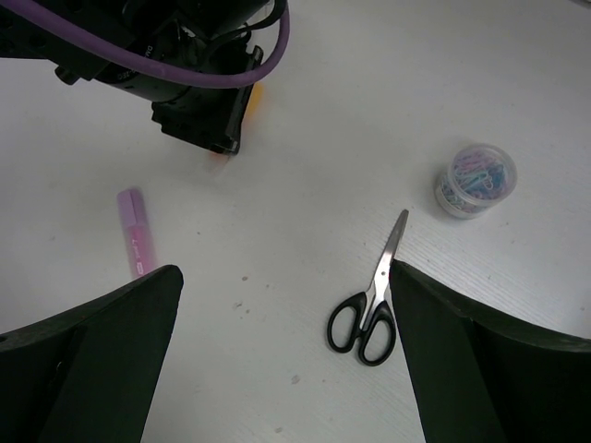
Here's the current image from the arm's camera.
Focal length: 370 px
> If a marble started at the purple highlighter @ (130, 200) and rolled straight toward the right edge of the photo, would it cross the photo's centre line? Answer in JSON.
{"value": "yes"}
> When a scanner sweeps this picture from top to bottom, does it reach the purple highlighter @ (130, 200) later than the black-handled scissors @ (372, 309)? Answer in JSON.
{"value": "no"}
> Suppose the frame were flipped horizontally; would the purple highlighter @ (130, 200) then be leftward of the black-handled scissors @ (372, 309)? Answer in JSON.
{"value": "no"}
